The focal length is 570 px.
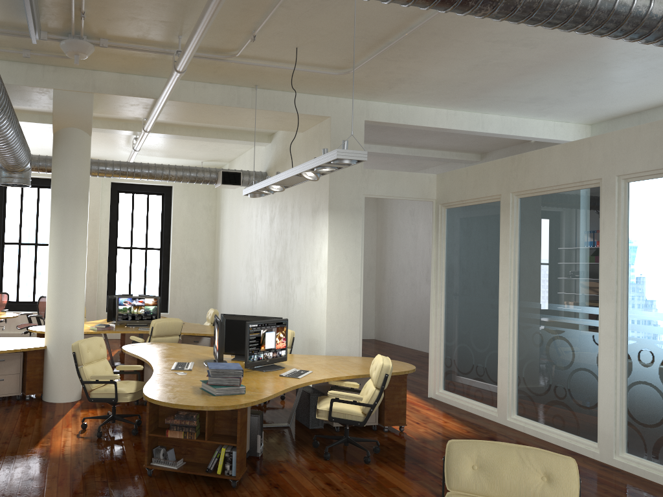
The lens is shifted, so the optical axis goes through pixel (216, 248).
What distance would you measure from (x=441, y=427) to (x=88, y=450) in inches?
168

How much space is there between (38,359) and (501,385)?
608 centimetres

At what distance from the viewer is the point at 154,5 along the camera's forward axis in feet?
18.6

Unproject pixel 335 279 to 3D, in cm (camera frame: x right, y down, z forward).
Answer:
(174, 46, 838)

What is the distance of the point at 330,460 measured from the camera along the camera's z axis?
224 inches

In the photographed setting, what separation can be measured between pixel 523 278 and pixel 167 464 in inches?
196

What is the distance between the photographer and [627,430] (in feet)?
18.8

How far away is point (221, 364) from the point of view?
539 centimetres

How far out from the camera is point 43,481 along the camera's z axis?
16.1ft

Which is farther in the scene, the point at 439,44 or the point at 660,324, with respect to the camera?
the point at 439,44

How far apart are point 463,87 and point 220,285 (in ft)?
26.1

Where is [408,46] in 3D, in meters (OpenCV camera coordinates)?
(2.16, -2.28, 6.47)

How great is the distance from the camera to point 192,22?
602 cm

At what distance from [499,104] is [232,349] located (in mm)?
5455

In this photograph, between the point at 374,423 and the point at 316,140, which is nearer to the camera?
the point at 374,423

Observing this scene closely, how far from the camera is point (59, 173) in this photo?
25.6 feet

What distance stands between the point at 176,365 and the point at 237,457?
5.85ft

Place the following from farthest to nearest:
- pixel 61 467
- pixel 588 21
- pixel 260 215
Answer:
pixel 260 215 → pixel 61 467 → pixel 588 21

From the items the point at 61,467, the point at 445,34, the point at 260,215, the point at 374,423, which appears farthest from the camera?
the point at 260,215

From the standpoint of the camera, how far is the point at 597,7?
329cm

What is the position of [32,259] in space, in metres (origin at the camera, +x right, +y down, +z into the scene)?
(-6.58, 0.38, 20.45)

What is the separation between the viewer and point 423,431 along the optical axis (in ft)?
22.4

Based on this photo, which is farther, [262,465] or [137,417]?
[137,417]
